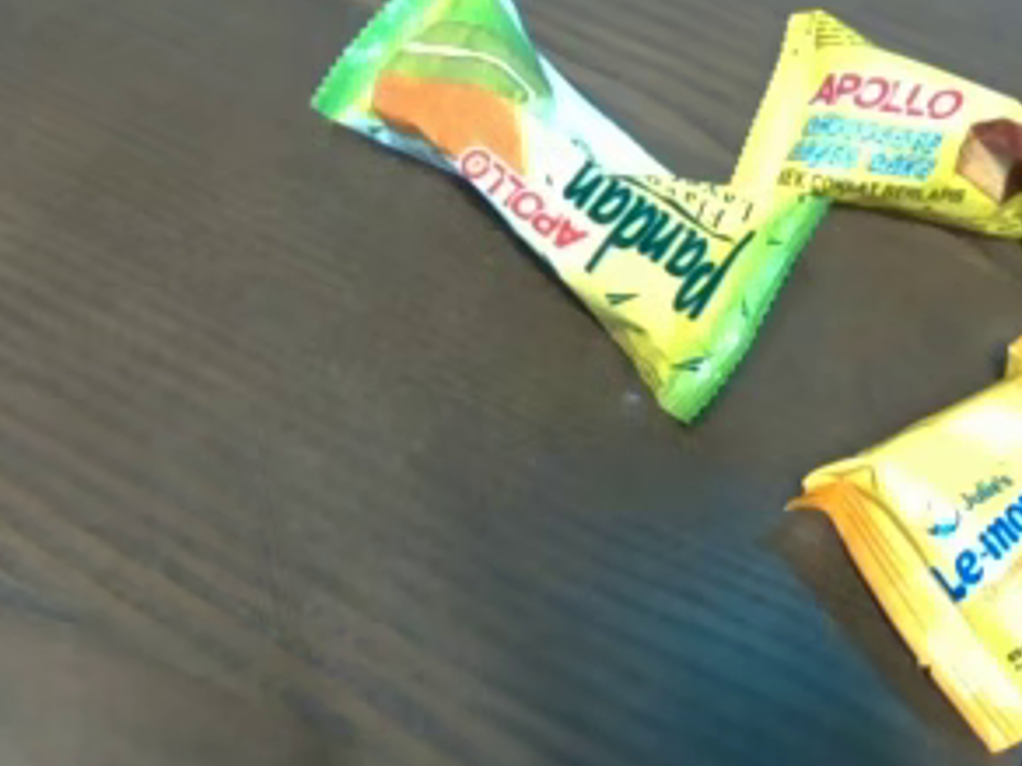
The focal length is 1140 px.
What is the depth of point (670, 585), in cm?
22.7
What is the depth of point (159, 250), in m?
0.257
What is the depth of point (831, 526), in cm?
24.1
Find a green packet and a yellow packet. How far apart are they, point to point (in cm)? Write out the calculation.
Green packet: at (670, 250), depth ~ 24.0 cm
Yellow packet: at (1013, 515), depth ~ 21.9 cm
Difference across the image ~ 8.3 cm
Depth difference = 24.0 - 21.9 = 2.1 cm
Straight-line distance = sqrt(difference across the image**2 + depth difference**2) = sqrt(8.3**2 + 2.1**2) = 8.6 cm
